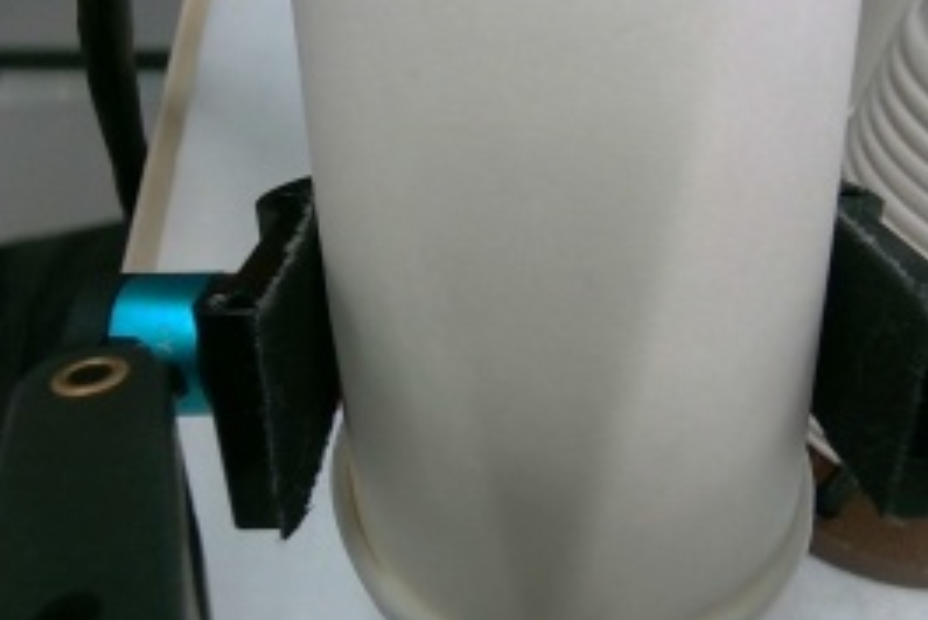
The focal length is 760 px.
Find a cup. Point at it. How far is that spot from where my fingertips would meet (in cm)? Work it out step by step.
Where the fingertips would meet: at (560, 313), depth ≈ 11.2 cm
Cup: at (572, 201), depth ≈ 6.8 cm
Ahead = object depth − fingertip depth = 6.8 − 11.2 = -4.4 cm
Right of the fingertips ≈ -0.2 cm
Down from the fingertips ≈ -1.3 cm
Total distance = √(ahead² + right² + down²) = √((-4.4)² + (-0.2)² + (-1.3)²) = 4.6 cm
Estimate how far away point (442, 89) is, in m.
0.067
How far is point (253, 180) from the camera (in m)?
0.272
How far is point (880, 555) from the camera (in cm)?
17.9
